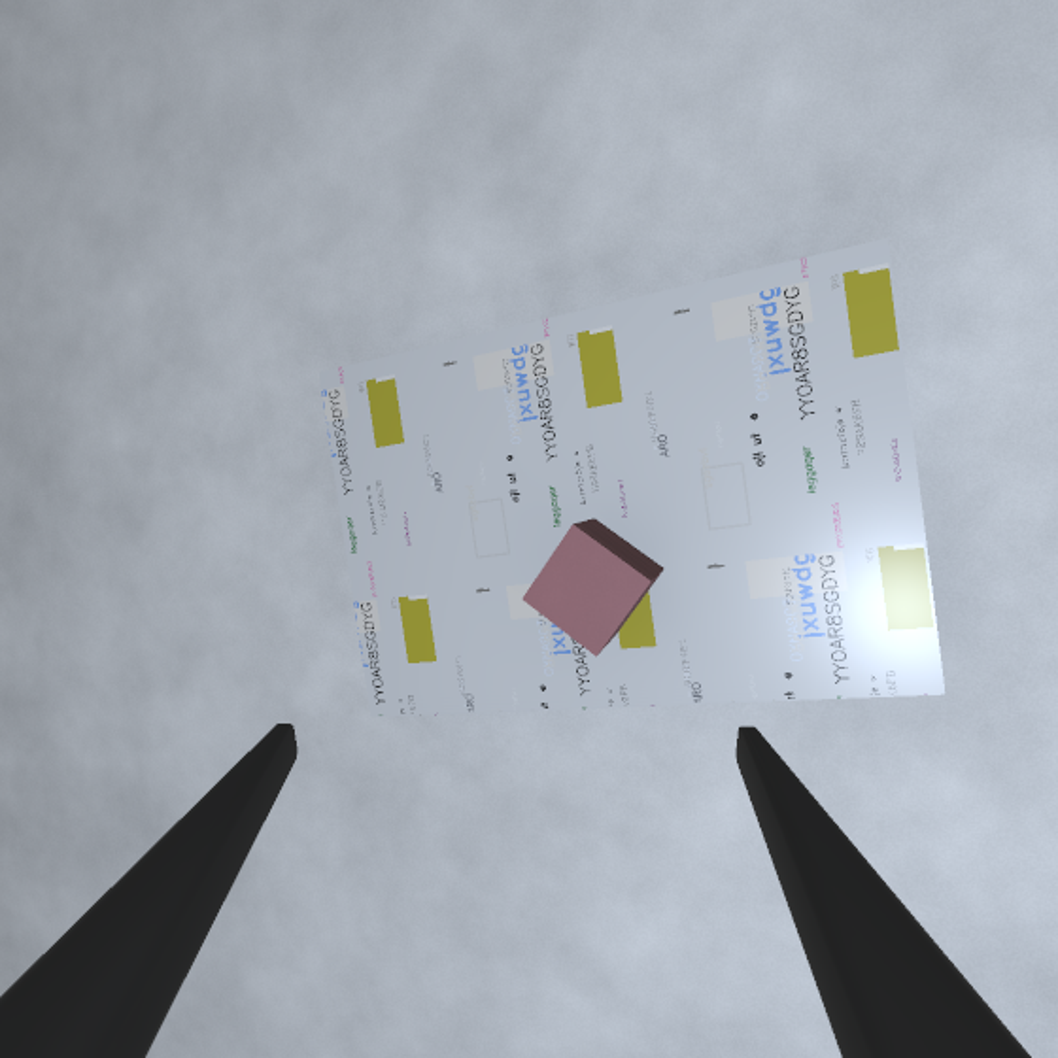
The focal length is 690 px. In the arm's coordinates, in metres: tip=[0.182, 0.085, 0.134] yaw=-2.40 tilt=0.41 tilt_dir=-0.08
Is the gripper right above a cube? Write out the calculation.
Cube: pixel (592, 584)
Where the gripper would land: (592, 655)
Error right in the picture ≈ 0.007 m
Error up in the picture ≈ 0.029 m
Picture right, in the arm's axes = (cos(yaw), sin(yaw)) = (cos(-2.40), sin(-2.40)) = (-0.737, -0.675)
Picture up, in the arm's axes = (-sin(yaw), cos(yaw)) = (0.675, -0.737)
Move = error right × picture right + error up × picture up = 0.007 × (-0.737, -0.675) + 0.029 × (0.675, -0.737) = (0.014, -0.026) m
Target = tip + move = (0.182, 0.085) + (0.014, -0.026) = (0.196, 0.059) m
Length of the move = √(0.014² + (-0.026)²) = 0.030 m
Lined up (within 0.02 m)? 0.030 ≥ 0.02, so no
